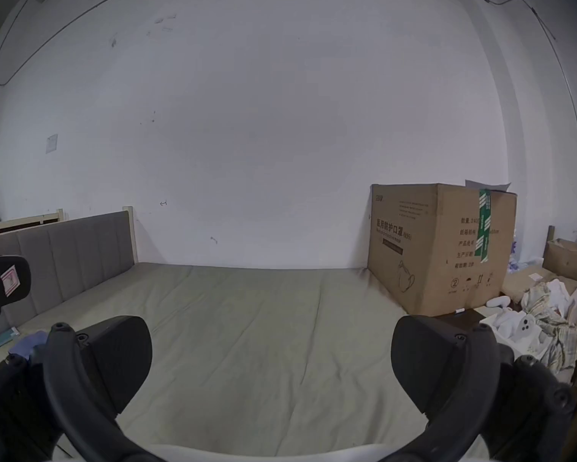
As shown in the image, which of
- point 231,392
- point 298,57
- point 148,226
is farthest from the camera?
point 148,226

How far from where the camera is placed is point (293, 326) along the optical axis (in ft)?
2.276

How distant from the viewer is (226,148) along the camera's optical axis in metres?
1.130

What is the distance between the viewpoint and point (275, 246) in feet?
4.069

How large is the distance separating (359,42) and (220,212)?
4.721ft

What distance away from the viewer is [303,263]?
1.264 meters

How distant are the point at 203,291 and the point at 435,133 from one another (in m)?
1.665

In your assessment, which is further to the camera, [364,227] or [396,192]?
[364,227]

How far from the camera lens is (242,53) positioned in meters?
1.013

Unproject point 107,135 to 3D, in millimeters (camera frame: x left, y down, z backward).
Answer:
(1282, -666, -1064)

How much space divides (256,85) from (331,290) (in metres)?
1.188

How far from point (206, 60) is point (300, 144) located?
834mm

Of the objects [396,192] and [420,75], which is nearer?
[396,192]

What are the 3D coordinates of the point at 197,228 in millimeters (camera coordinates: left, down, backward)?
(541, -8, -1210)

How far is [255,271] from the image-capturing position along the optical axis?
1204mm

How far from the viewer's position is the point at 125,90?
1.007 metres

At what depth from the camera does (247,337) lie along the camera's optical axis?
0.622 meters

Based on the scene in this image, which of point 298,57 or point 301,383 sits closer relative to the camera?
point 301,383

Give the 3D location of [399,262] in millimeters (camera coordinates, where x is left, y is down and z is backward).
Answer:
(-489, 142, -871)

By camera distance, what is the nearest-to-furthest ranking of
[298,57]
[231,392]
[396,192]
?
[231,392]
[396,192]
[298,57]

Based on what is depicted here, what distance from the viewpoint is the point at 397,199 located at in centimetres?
89.8

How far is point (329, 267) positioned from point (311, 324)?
0.607 m

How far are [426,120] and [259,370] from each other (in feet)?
5.194
